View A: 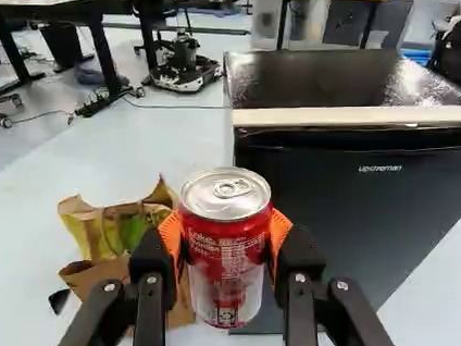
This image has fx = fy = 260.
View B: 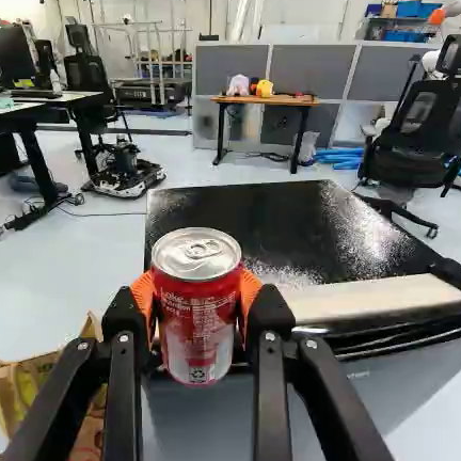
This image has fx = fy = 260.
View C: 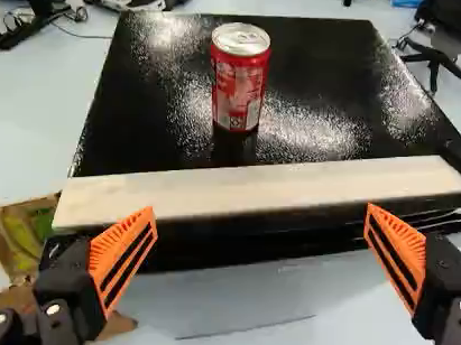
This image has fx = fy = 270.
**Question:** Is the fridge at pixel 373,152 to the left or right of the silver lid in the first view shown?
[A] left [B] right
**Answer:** B

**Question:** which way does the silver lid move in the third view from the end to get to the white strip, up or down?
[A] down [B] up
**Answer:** B

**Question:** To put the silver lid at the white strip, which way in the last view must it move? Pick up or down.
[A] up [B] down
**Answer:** B

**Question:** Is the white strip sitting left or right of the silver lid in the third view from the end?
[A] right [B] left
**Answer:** A

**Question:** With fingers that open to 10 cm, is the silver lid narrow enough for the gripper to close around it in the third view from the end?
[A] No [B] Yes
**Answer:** B

